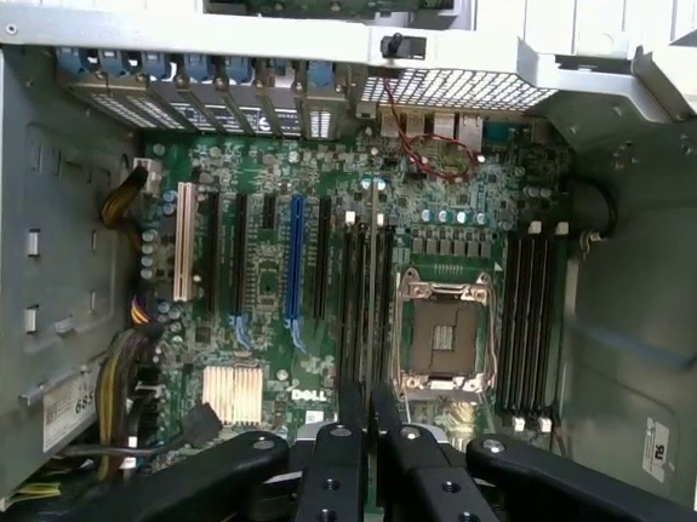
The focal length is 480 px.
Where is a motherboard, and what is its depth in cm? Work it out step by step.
Pixel: (308, 267)
Endpoints: (141, 284), (518, 284)
Size in pixels = 518 - 141 = 377 px
True size ≈ 28.7 cm
Distance = focal length × true size / size in pixels = 480 × 28.7 / 377 = 36.5 cm
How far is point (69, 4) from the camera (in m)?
0.363
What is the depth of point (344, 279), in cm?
36.0
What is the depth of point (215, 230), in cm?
35.2
